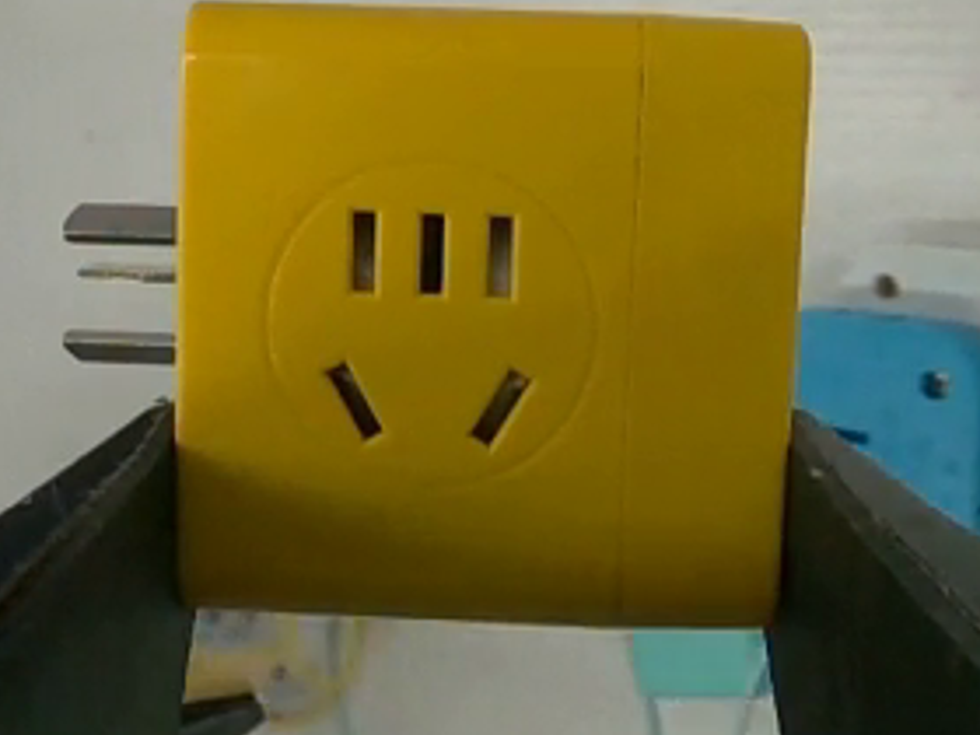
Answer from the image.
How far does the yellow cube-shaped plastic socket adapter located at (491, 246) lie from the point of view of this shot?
12.4 cm

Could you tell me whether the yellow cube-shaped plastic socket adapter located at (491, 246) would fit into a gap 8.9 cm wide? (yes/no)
yes

